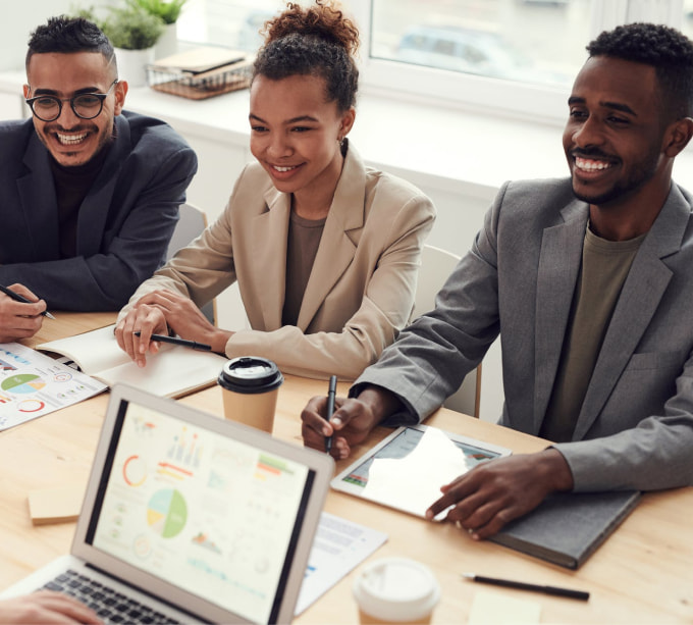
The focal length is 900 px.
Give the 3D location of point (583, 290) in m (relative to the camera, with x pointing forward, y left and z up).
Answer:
(1.67, -0.44, 0.04)

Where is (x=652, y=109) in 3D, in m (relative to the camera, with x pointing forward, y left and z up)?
(1.55, -0.52, 0.35)

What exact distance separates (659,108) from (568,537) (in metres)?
0.78

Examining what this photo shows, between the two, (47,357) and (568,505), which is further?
(47,357)

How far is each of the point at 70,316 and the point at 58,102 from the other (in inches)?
19.4

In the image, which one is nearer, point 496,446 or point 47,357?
point 496,446

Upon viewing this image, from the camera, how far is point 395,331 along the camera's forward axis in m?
1.79

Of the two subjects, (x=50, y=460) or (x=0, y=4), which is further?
(x=0, y=4)

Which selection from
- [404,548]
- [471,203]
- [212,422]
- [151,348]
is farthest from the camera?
[471,203]

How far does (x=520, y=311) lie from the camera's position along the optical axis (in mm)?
1715

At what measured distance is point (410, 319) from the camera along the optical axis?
80.9 inches

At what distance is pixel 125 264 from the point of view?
210cm

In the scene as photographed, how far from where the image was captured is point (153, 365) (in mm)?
1703

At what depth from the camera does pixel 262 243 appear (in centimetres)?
199

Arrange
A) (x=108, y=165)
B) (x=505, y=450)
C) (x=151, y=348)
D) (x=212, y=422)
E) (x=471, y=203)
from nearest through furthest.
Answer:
(x=212, y=422)
(x=505, y=450)
(x=151, y=348)
(x=108, y=165)
(x=471, y=203)

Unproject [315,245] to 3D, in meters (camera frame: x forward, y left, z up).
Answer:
(1.97, 0.07, 0.15)

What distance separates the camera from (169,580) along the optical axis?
100 cm

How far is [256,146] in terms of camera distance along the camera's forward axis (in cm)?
186

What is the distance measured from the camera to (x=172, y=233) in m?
2.30

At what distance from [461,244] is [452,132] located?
485 mm

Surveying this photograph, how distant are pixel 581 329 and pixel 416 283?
1.27 ft

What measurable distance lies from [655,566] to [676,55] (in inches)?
33.9

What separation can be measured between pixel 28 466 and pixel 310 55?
3.12ft
